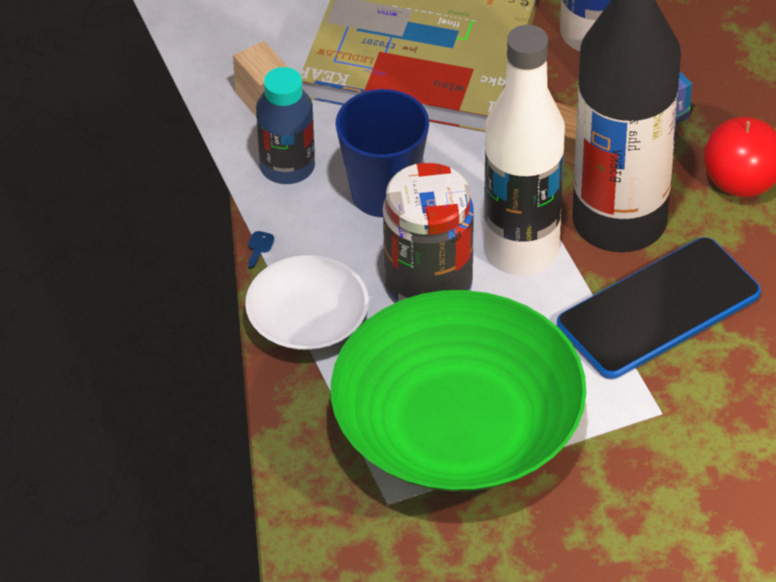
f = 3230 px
Q1. What's the depth to the phone at [658, 307]? Report lengths in centimeters. Use a full sentence.
A1. The phone at [658, 307] is at a depth of 250 cm.

Q2. Need depth of the bottle at [285, 128] from the camera. Report lengths in centimeters. Use a full sentence.
A2. As far as I can tell, the bottle at [285, 128] is 255 cm from the camera.

Q3. Measure the straight-line distance from the phone at [658, 307] to the bowl at [306, 302]. Report lengths in centimeters. Use a full sentence.
A3. As the crow flies, the phone at [658, 307] to the bowl at [306, 302] is 27 cm.

Q4. For the log: distance between the bottle at [285, 128] and the point at [427, 41]? Report lengths in centimeters. Use a full sentence.
A4. The distance of the bottle at [285, 128] from the point at [427, 41] is about 19 cm.

